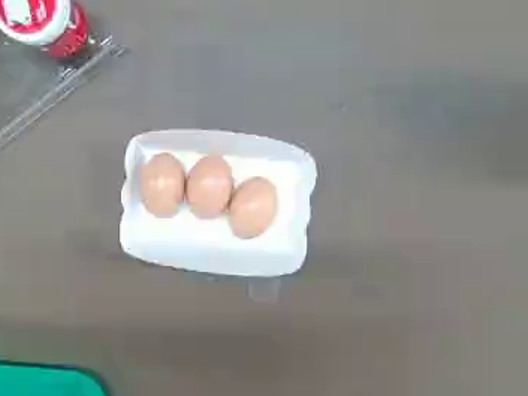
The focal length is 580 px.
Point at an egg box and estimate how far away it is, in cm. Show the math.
Position in the image: (181, 241)
Edges: (123, 189), (308, 214)
Size in the image = √((308 - 123)² + (214 - 189)²) = 187 px
Physical size ≈ 17.2 cm
Depth = focal length · physical size / size in the image = 580 · 17.2 / 187 = 53.3 cm
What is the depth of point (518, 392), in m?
0.59
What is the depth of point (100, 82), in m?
0.53
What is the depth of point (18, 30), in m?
0.41
